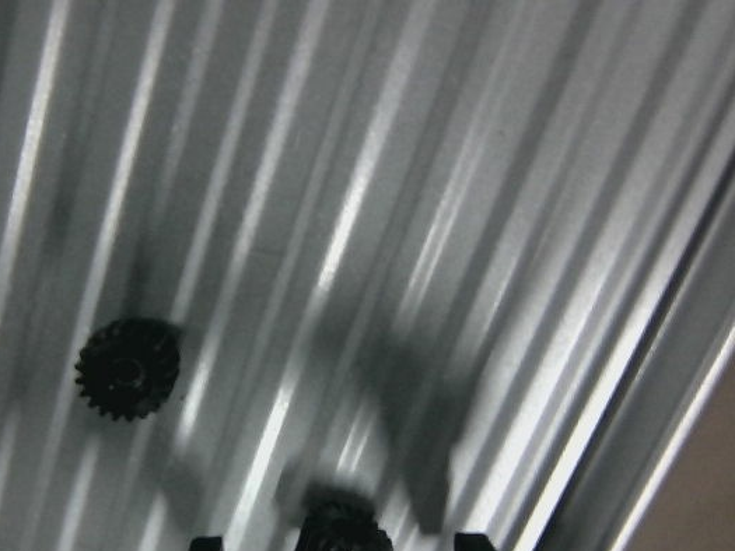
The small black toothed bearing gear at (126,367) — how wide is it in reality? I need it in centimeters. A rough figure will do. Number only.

2

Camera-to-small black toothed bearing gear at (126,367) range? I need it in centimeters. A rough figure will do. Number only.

14

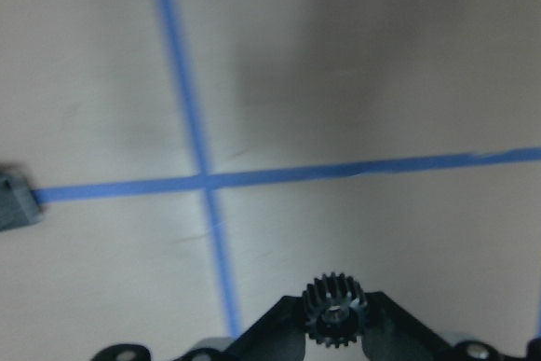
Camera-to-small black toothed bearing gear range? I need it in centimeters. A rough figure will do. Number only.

14

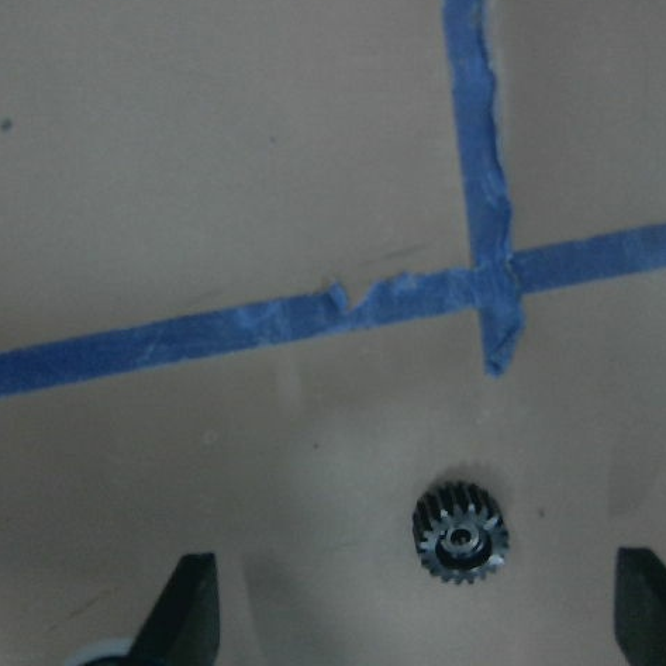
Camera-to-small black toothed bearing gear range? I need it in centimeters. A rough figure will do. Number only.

15

